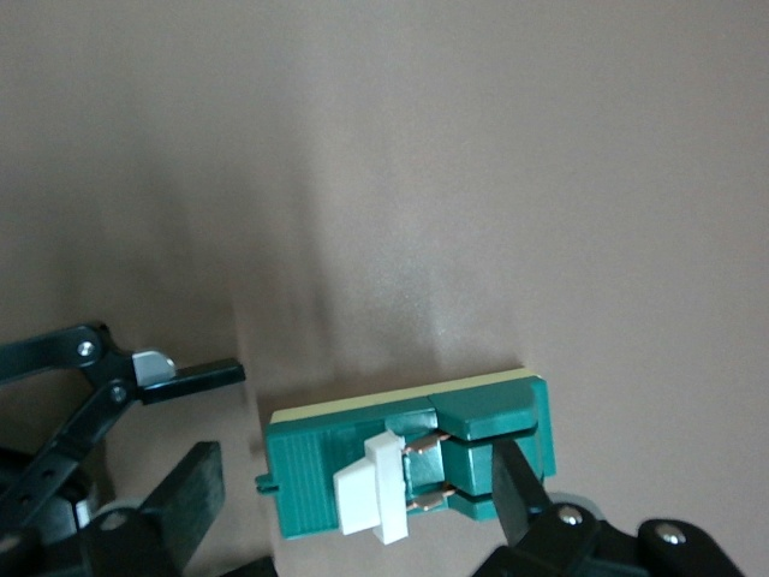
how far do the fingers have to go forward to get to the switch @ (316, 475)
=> About 1.6 cm
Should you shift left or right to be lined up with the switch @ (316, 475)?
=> Left
